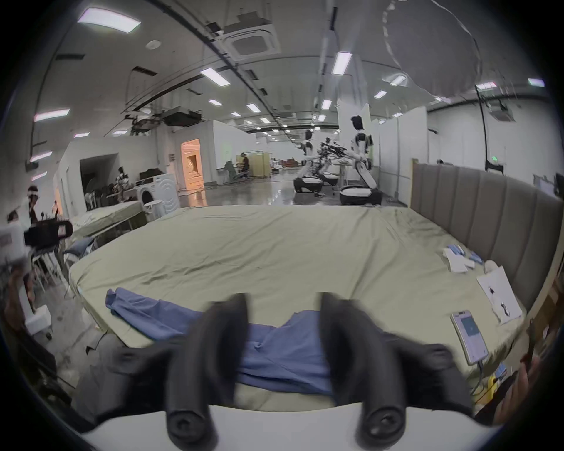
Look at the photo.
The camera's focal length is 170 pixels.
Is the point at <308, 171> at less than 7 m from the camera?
Yes
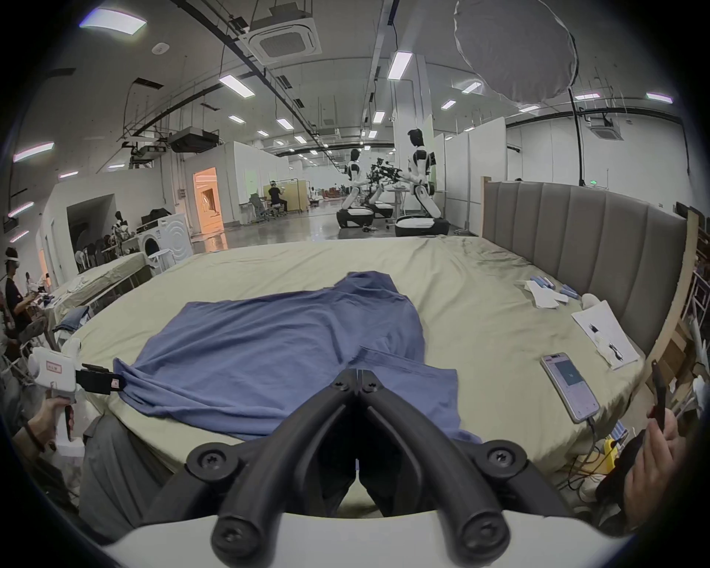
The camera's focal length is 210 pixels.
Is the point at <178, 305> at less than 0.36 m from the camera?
No
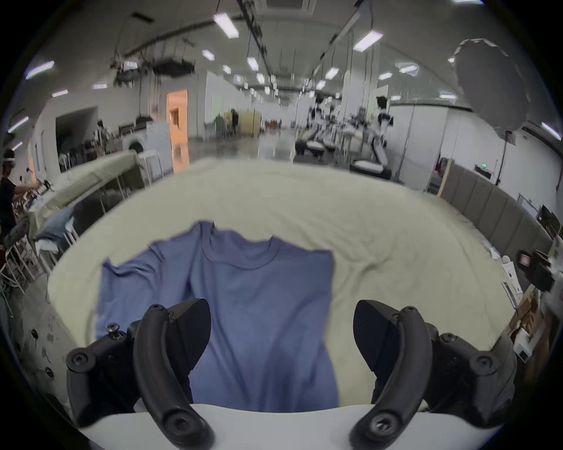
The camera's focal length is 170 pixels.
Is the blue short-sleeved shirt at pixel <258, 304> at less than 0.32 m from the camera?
Yes
